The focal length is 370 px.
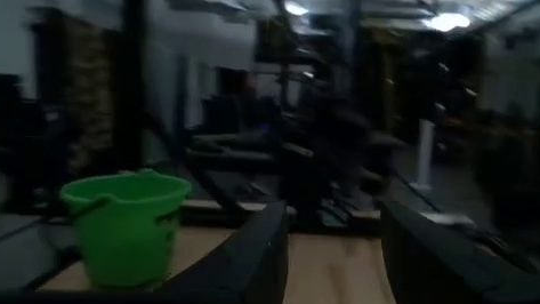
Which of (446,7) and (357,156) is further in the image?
(446,7)

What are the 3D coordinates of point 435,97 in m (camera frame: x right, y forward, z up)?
(2.296, 4.962, 0.751)

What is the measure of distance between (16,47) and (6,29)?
16.0cm

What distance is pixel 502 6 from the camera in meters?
4.557

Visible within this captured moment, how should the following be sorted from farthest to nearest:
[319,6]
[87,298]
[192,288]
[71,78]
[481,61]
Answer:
[481,61]
[319,6]
[71,78]
[192,288]
[87,298]

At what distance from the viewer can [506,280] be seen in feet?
0.190

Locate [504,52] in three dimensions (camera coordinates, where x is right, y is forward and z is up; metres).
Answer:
(3.102, 4.649, 1.325)

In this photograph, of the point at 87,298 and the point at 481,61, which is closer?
the point at 87,298

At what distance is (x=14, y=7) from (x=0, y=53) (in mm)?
423

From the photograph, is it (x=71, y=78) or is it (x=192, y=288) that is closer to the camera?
(x=192, y=288)

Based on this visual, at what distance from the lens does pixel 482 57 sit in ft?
15.538

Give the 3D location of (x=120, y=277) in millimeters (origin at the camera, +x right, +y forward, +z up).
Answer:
(-195, 505, -165)

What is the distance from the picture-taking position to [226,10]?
15.164 feet

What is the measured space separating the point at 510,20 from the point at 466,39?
1.933ft

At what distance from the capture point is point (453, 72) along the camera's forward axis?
15.952 ft

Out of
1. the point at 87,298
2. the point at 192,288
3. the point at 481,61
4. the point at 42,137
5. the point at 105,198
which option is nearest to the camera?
the point at 87,298

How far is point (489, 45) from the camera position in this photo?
4.698 metres

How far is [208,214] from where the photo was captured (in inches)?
31.59

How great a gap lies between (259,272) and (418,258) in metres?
0.034

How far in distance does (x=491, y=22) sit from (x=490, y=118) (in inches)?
49.97

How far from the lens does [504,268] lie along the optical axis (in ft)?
0.206

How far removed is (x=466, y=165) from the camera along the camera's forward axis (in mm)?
4953

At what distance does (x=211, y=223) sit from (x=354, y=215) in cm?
30.9
